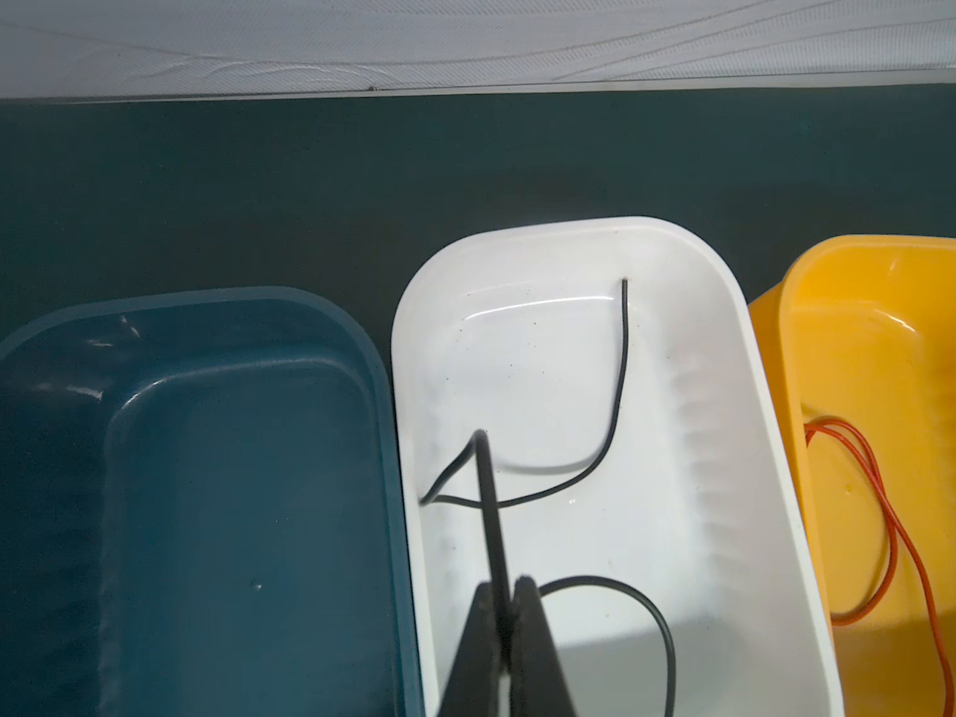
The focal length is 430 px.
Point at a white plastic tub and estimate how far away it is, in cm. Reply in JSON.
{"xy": [681, 520], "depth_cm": 23.9}
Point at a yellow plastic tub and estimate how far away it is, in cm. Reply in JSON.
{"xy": [918, 337], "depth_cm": 27.2}
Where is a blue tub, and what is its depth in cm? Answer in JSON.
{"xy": [168, 594], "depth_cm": 21.1}
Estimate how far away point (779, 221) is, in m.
0.29
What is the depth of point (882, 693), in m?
0.23
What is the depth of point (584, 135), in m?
0.29
